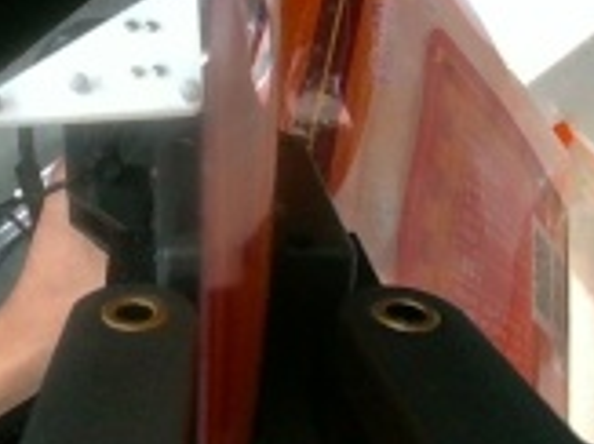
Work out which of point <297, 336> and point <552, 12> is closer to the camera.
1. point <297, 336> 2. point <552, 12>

1

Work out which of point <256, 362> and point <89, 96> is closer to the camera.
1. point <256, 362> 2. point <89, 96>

1

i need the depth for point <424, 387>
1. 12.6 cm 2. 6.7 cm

2

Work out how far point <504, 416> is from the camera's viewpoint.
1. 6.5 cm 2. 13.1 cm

1

